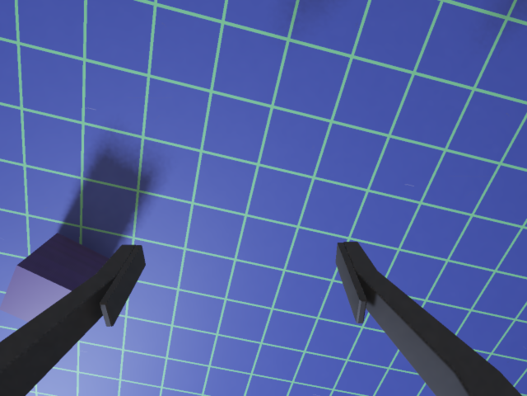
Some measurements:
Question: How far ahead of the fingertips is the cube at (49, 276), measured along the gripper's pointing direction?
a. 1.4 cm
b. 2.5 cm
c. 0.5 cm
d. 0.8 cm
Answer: b

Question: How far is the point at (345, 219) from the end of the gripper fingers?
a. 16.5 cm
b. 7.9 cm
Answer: b

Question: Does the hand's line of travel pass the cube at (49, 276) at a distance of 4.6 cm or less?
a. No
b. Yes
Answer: a

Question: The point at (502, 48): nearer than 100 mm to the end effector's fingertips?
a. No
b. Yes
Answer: a

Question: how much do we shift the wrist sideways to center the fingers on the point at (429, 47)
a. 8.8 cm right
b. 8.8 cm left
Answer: a

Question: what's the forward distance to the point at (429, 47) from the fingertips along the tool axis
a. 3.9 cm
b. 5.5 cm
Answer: b

